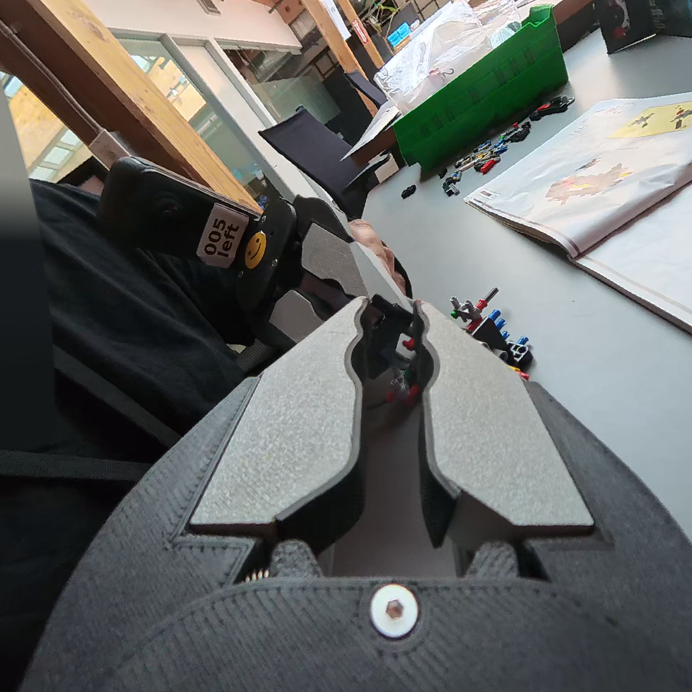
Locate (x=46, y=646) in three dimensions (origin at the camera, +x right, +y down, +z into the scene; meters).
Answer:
(-0.037, 0.038, 0.055)

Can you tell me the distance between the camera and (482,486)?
0.067m

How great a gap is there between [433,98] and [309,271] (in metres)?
0.567

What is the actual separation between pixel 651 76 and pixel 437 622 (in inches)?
23.27

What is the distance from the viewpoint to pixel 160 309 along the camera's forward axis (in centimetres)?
40.9

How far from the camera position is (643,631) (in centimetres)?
4.7

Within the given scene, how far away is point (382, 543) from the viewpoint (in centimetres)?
21.4

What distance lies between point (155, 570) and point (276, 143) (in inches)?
70.31

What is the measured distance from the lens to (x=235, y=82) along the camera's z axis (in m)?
4.817

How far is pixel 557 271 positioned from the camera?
275 mm

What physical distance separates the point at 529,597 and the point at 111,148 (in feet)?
3.889

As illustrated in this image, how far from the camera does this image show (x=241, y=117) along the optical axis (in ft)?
15.249

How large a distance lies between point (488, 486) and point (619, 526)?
21mm

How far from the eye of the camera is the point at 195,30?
4.543 m

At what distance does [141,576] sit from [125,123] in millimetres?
1202

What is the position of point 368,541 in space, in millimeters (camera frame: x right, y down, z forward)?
(15, 110, 222)

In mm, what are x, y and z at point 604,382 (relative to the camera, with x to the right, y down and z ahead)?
(135, 19, 188)

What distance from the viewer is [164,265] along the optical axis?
437 mm
